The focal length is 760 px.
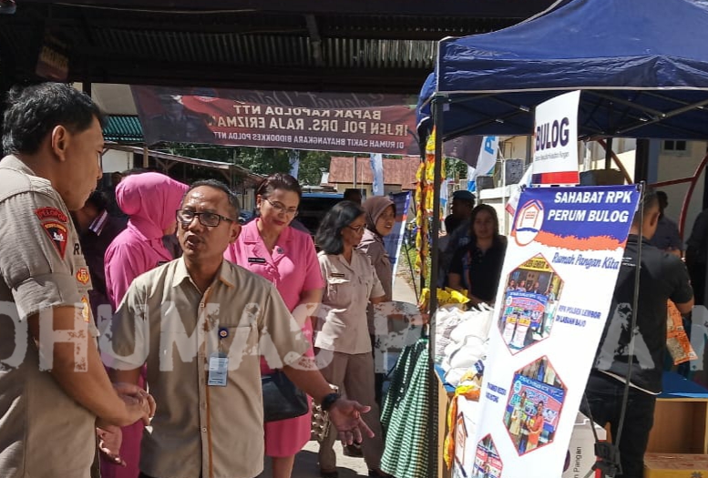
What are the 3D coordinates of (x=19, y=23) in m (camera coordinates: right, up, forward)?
(-3.19, 2.06, 7.29)

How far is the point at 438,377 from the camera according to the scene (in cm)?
401

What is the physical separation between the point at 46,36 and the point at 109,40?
3.03ft

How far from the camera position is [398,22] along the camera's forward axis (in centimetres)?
759

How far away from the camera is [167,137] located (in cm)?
771

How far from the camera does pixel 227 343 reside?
2500mm

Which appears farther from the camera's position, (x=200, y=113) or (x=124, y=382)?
(x=200, y=113)

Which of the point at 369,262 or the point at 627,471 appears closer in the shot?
the point at 627,471

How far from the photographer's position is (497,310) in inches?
106

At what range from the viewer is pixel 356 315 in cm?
471

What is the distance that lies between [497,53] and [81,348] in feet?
8.86

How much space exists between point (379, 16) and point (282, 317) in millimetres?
5142

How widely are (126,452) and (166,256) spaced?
2.91 ft

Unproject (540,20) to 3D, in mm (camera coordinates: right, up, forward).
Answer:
(1037, 1214, 4325)

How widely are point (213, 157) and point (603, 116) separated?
28.6m

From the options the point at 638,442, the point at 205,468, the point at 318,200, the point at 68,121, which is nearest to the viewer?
the point at 68,121

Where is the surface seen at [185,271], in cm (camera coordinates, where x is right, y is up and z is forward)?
(-56, -11, 251)

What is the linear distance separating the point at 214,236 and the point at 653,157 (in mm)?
6405

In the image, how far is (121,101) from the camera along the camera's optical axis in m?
10.1

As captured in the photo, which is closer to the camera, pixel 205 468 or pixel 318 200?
pixel 205 468

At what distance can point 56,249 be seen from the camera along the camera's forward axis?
177 centimetres

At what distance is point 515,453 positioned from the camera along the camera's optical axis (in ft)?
7.70

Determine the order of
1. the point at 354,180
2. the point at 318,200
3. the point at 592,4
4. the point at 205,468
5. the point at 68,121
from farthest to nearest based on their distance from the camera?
the point at 354,180
the point at 318,200
the point at 592,4
the point at 205,468
the point at 68,121
